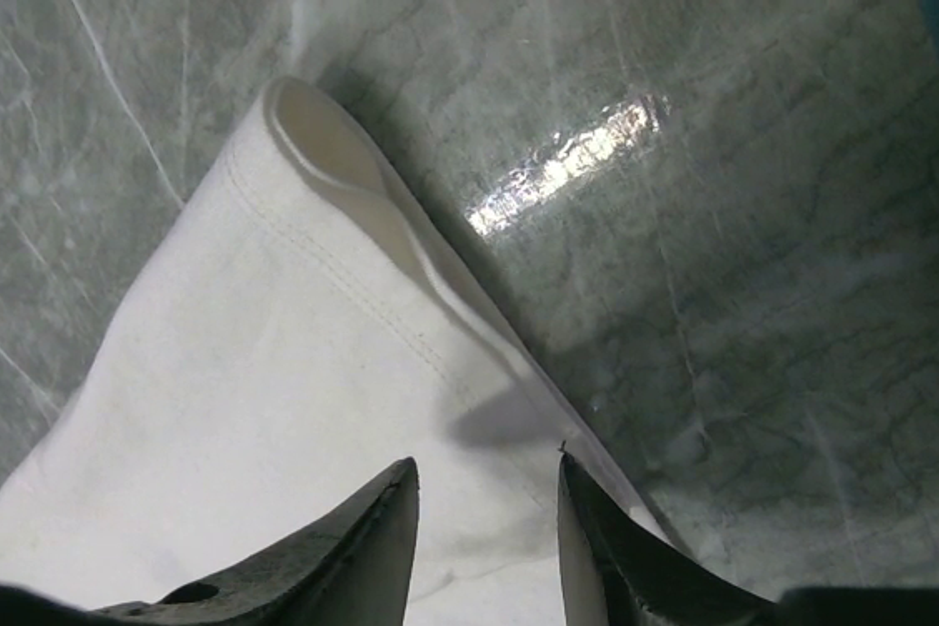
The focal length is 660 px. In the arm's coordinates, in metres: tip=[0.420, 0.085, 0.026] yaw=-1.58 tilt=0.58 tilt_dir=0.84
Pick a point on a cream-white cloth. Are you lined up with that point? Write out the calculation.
Cream-white cloth: at (305, 340)
Spot straight below the gripper: (503, 458)
Offset right in the image ≈ -0.050 m
Offset up in the image ≈ 0.024 m
Image right, in the arm's axes = (cos(yaw), sin(yaw)) = (cos(-1.58), sin(-1.58)) = (-0.009, -1.000)
Image up, in the arm's axes = (-sin(yaw), cos(yaw)) = (1.000, -0.009)
Move = offset right · image right + offset up · image up = -0.050 · (-0.009, -1.000) + 0.024 · (1.000, -0.009) = (0.024, 0.050) m
New position = tip + move = (0.420, 0.085) + (0.024, 0.050) = (0.444, 0.135) m
Distance to move = √(0.024² + 0.050²) = 0.055 m
Lined up (within 0.02 m)? 0.055 ≥ 0.02, so no
